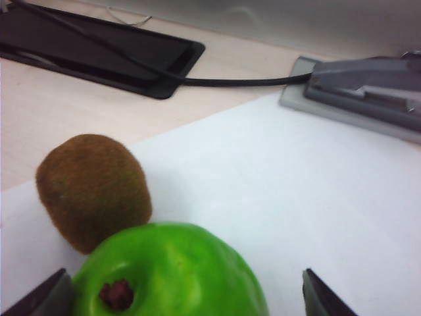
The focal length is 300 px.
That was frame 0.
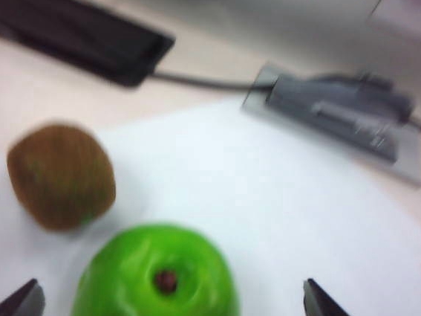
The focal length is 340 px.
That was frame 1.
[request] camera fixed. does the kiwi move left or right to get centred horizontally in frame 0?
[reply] Right
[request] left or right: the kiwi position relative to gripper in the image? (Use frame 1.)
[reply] Left
